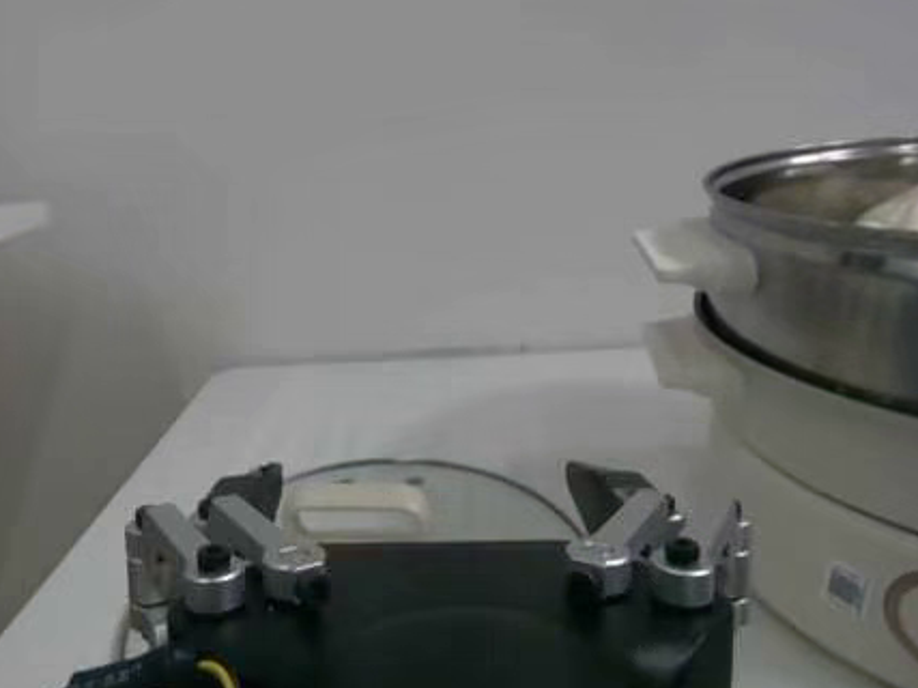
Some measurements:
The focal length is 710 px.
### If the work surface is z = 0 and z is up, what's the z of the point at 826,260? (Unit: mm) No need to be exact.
About 203 millimeters

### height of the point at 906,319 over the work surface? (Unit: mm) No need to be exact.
About 186 millimeters

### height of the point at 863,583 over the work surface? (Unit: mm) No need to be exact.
About 59 millimeters

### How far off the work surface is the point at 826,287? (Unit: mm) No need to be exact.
About 191 millimeters

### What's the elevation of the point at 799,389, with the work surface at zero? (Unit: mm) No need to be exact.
About 144 millimeters

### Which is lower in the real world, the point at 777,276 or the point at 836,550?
The point at 836,550

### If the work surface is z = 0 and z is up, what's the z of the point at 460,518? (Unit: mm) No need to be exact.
About 0 millimeters

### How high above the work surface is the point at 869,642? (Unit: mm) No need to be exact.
About 31 millimeters

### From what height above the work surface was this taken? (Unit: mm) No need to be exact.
About 296 millimeters

